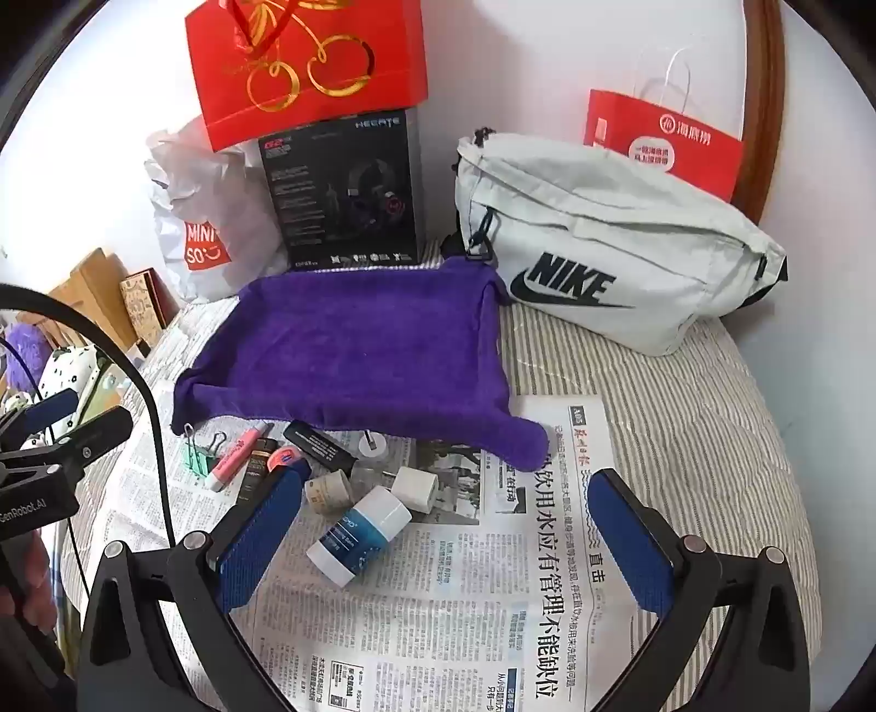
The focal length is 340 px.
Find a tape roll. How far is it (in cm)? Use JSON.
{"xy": [329, 493], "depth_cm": 22.9}
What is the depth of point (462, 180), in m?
0.34
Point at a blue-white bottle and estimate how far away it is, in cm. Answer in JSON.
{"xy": [359, 537], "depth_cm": 19.9}
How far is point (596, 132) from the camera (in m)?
0.33
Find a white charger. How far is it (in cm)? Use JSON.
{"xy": [416, 489], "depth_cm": 23.1}
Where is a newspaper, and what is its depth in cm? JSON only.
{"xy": [493, 603], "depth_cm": 18.5}
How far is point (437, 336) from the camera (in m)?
0.37
